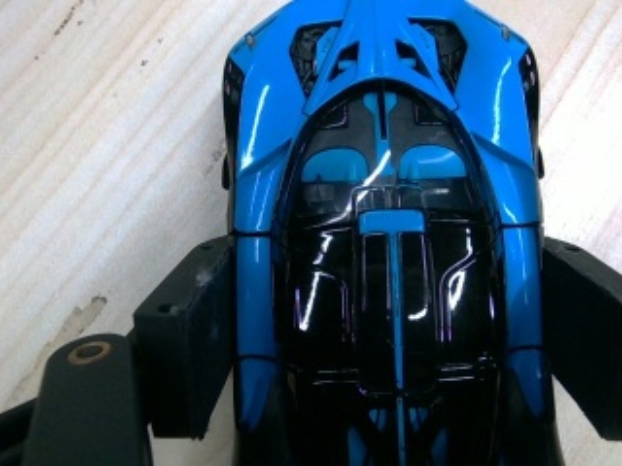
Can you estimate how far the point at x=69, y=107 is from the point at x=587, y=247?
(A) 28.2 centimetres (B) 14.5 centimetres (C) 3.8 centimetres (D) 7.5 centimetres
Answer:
(B) 14.5 centimetres
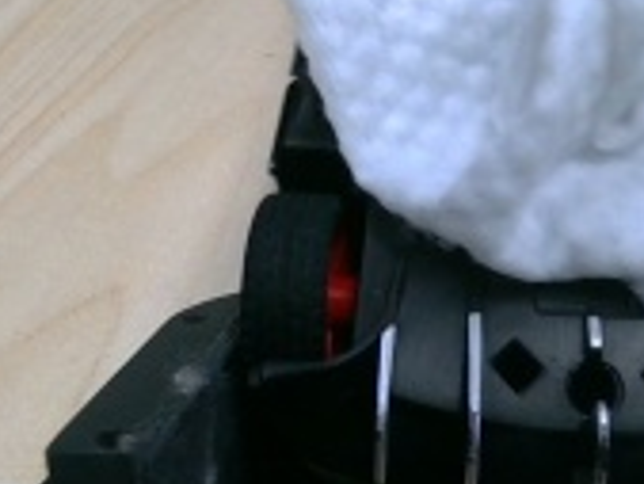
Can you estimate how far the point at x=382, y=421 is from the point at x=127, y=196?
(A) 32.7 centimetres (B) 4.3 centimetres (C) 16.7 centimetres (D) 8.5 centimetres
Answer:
(D) 8.5 centimetres
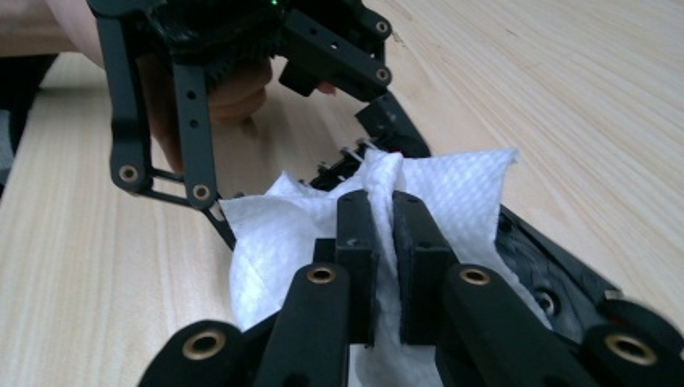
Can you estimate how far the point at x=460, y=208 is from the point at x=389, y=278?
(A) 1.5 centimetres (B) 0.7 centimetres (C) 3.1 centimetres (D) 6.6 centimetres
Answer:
(C) 3.1 centimetres
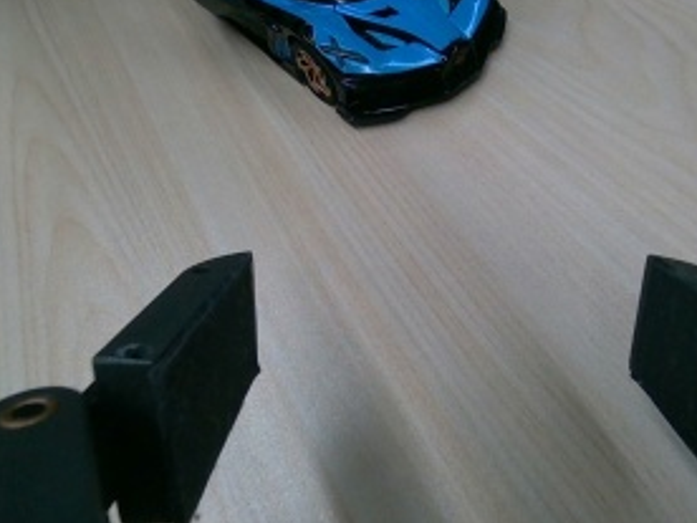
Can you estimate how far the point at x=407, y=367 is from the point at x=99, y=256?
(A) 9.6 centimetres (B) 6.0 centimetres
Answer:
(A) 9.6 centimetres
